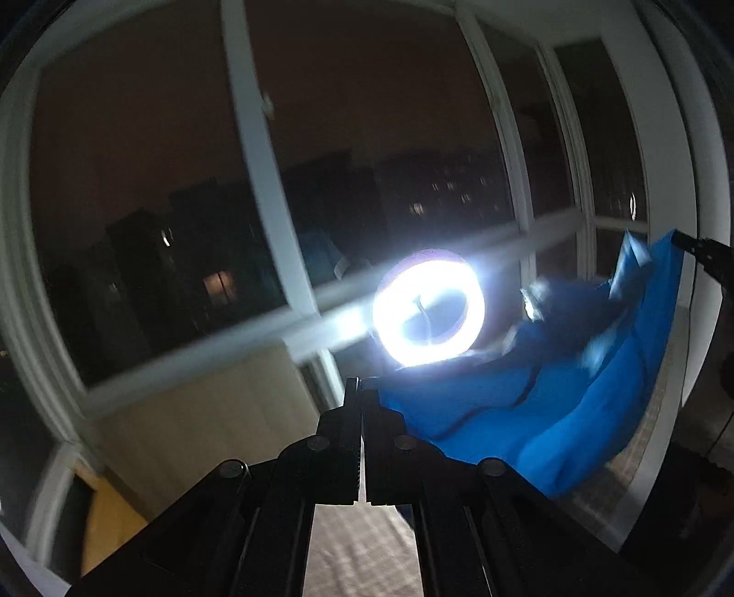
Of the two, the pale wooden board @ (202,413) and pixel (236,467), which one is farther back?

The pale wooden board @ (202,413).

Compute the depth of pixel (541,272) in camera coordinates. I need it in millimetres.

1111 mm.

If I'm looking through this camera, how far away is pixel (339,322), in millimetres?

673 mm.

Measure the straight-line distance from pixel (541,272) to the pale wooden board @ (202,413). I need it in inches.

53.9 in.

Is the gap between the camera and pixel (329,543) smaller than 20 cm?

No.

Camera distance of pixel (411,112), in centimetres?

65.8 cm.

